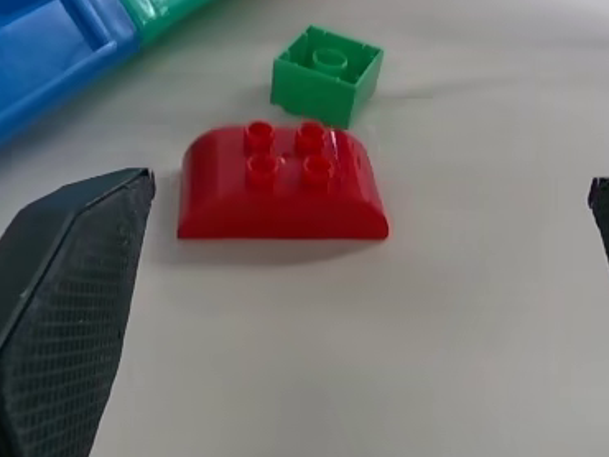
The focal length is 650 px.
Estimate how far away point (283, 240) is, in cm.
19.1
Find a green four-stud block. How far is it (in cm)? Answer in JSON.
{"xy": [325, 76], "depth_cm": 23.1}
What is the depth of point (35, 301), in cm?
6.3
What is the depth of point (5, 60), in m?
0.175
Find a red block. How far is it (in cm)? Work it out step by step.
Position in the image: (259, 180)
Endpoints: (183, 179), (374, 181)
Size in the image = √((374 - 183)² + (181 - 179)²) = 191 px
Actual size ≈ 5.7 cm
Distance = focal length × actual size / size in the image = 650 × 5.7 / 191 = 19.4 cm
